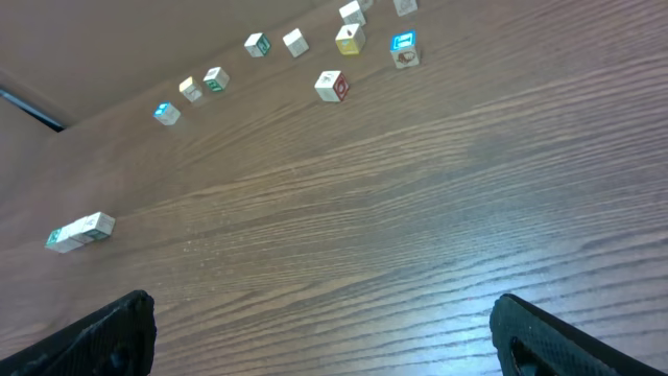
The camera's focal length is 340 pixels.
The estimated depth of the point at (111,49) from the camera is 758 millimeters.
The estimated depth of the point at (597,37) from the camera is 335 millimeters.
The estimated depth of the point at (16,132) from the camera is 925 millimeters.
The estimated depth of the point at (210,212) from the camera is 460 millimeters.
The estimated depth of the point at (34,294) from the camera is 550 millimeters.
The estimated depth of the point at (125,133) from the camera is 730 millimeters.
